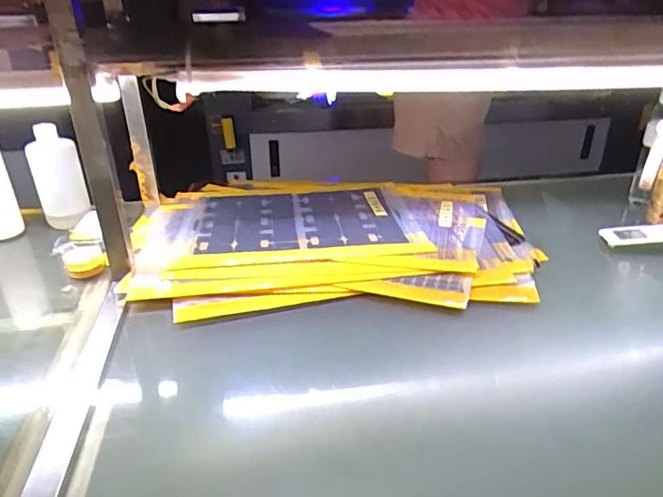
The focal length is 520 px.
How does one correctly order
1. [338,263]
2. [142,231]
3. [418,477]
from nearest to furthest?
[338,263]
[142,231]
[418,477]

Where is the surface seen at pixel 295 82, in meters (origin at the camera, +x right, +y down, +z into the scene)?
(-0.045, -0.204, 0.634)

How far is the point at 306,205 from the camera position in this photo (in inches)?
37.35

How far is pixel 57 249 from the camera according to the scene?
0.69 m

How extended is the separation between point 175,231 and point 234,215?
0.347ft

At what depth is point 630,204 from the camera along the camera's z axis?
977 mm

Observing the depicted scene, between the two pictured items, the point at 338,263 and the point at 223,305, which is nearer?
the point at 223,305

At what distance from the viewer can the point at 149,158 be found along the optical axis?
0.87 meters

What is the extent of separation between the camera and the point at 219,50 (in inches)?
24.89

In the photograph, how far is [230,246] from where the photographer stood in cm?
78.6

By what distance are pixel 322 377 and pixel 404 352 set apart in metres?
0.14

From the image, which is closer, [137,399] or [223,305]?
[223,305]

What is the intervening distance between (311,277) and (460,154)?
3.553ft

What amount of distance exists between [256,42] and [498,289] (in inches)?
16.93

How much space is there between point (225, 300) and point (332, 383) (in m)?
0.29

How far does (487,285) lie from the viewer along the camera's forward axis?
698 mm

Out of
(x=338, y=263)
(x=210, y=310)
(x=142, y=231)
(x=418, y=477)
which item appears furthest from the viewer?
(x=418, y=477)

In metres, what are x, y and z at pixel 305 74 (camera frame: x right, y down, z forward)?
(-0.030, -0.204, 0.606)

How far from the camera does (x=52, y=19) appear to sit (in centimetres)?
49.8

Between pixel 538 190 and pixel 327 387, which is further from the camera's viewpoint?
pixel 538 190

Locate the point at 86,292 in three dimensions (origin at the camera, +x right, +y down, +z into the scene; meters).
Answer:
(-0.335, 0.061, 0.705)

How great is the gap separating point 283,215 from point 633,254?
56.7 centimetres

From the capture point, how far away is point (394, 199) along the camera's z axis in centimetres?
99.7
